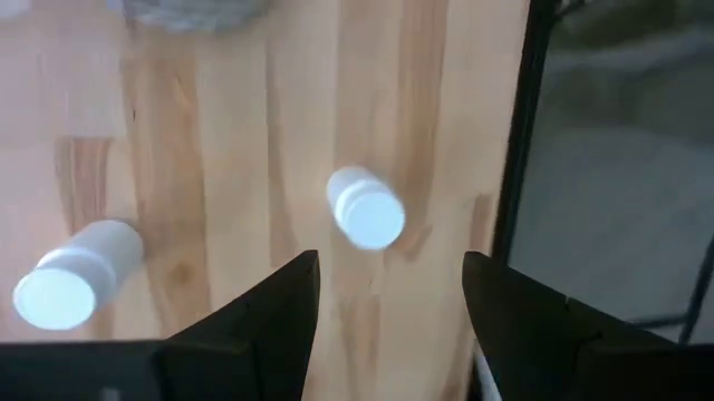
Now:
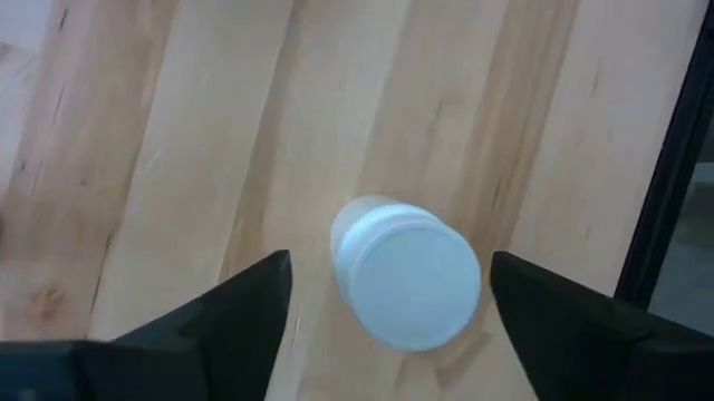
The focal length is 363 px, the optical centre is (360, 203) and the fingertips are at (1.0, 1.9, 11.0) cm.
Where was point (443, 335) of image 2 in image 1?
[388, 239]
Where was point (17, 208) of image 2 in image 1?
[147, 227]
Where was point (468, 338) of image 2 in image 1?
[416, 233]
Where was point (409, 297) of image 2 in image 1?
[370, 227]
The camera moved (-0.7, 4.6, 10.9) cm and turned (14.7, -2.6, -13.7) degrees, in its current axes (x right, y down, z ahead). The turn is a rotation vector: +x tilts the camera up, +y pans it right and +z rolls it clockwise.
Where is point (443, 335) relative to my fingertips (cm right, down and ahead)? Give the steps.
In image 1: (388, 239)
Lens distortion: small
With the camera's turn undone = (388, 239) rotated by (-14.7, 2.6, 13.7) degrees = (385, 345)
Disparity in x = 385 - 443 = -58 px
Pixels from centre = 385 - 360 = 25 px
Depth = (focal length * move right - pixels from centre * move ahead) / disparity = (363 * (-0.7) - 25 * 10.9) / (-58) = (-254.1 - 272.5) / (-58) = -526.6 / (-58) = 9.1 cm
Right of the camera = (x - centre x) * depth / focal length = (443 - 360) * 9.1 / 363 = 2.1 cm
Down from the camera = (y - centre y) * depth / focal length = (335 - 203) * 9.1 / 363 = 3.3 cm
From the fingertips = (right, down, depth) - fingertips = (2.1, 3.3, 9.1) - (1.0, 1.9, 11.0) = (1.1, 1.4, -1.9) cm
Would closing now pinch that exact spot? yes
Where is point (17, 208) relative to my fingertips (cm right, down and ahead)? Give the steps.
In image 1: (147, 227)
Lens distortion: small
With the camera's turn undone = (147, 227) rotated by (-14.7, 2.6, 13.7) degrees = (151, 270)
Disparity in x = 151 - 17 = 134 px
Pixels from centre = 151 - 360 = -209 px
Depth = (focal length * move right - pixels from centre * move ahead) / disparity = (363 * (-0.7) - (-209) * 10.9) / 134 = (-254.1 - (-2278.1)) / 134 = 2024 / 134 = 15.1 cm
Right of the camera: about -14.5 cm
Down from the camera: about 0.2 cm
From the fingertips = (right, down, depth) - fingertips = (-14.5, 0.2, 15.1) - (1.0, 1.9, 11.0) = (-15.5, -1.7, 4.1) cm
Would closing now pinch that exact spot? no
